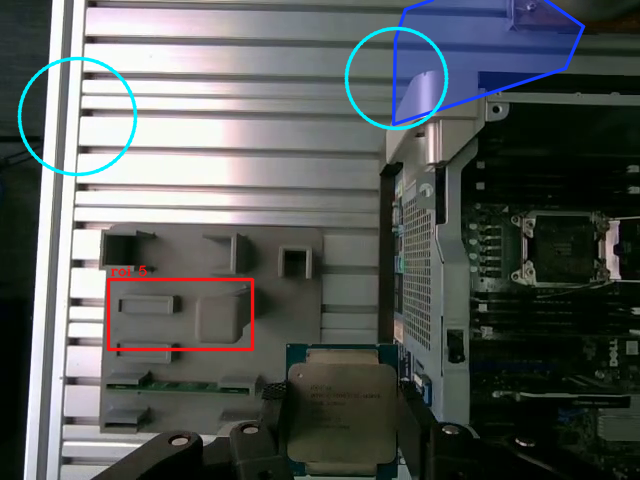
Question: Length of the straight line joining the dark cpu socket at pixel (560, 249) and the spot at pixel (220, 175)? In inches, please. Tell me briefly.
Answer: I'd say 13.7 in.

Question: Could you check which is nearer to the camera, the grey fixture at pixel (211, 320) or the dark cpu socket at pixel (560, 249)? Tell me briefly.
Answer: The closer one is the grey fixture.

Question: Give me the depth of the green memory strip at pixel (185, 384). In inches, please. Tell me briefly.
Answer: Around 15.2 in.

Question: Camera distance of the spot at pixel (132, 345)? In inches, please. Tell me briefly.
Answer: Looks like 15.3 in.

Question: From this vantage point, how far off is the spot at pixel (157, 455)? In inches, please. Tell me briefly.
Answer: Approximately 3.8 in.

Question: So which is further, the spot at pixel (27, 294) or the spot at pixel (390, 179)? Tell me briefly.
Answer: My answer is the spot at pixel (27, 294).

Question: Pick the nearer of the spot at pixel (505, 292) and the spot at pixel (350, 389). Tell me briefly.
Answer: The closer one is the spot at pixel (350, 389).

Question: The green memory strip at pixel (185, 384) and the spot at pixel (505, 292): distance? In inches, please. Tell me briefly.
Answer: Approximately 12.8 in.

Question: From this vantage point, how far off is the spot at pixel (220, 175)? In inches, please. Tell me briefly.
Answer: I'd estimate 16.3 in.

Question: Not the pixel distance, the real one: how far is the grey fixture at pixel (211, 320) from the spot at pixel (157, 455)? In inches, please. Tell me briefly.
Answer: The distance is about 6.6 in.

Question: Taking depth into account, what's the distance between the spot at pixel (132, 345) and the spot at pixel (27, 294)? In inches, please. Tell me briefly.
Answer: My estimate is 44.0 in.

